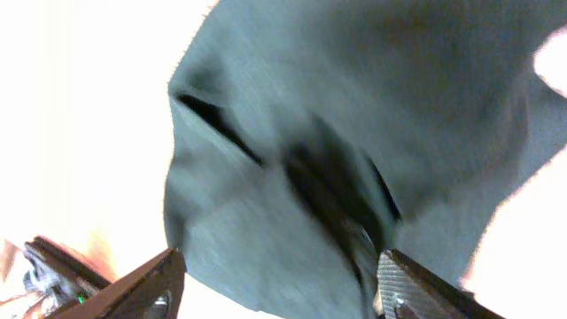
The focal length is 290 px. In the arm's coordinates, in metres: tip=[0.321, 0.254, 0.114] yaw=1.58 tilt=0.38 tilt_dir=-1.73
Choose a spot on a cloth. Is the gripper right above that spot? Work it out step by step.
Cloth: at (349, 101)
Where the gripper would land: (340, 158)
Offset right in the picture ≈ 0.002 m
Offset up in the picture ≈ 0.038 m
Picture right, in the arm's axes = (cos(yaw), sin(yaw)) = (cos(1.58), sin(1.58)) = (-0.009, 1.000)
Picture up, in the arm's axes = (-sin(yaw), cos(yaw)) = (-1.000, -0.009)
Move = offset right × picture right + offset up × picture up = 0.002 × (-0.009, 1.000) + 0.038 × (-1.000, -0.009) = (-0.038, 0.002) m
New position = tip + move = (0.321, 0.254) + (-0.038, 0.002) = (0.283, 0.256) m
Distance to move = √((-0.038)² + 0.002²) = 0.038 m
Lined up (within 0.02 m)? 0.038 ≥ 0.02, so no
